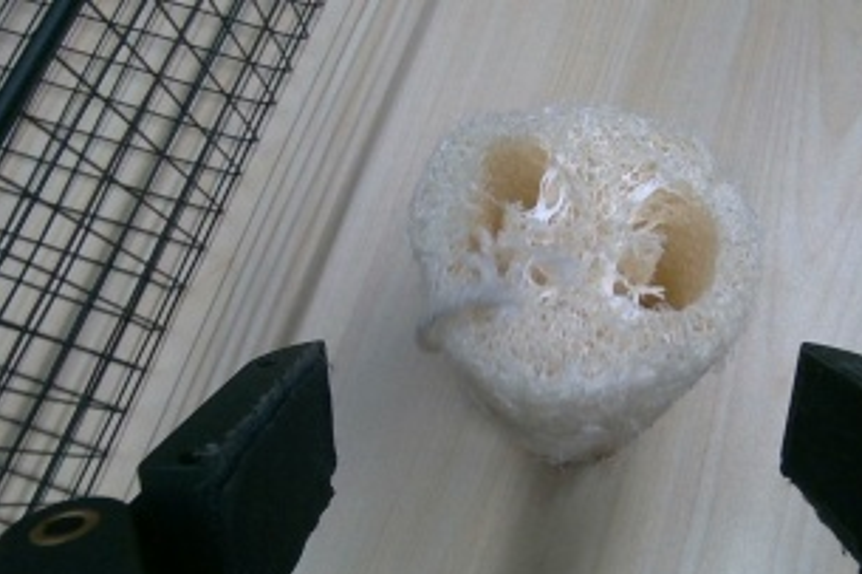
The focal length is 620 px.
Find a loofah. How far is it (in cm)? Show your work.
Position in the image: (586, 270)
Endpoints: (451, 133), (699, 381)
Apparent size = √((699 − 451)² + (381 − 133)²) = 351 px
Real size ≈ 6.0 cm
Distance from the camera = focal length × real size ÷ apparent size = 620 × 6.0 ÷ 351 = 10.6 cm
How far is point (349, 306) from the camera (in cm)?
18.4
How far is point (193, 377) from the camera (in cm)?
18.0
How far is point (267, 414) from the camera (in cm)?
7.6
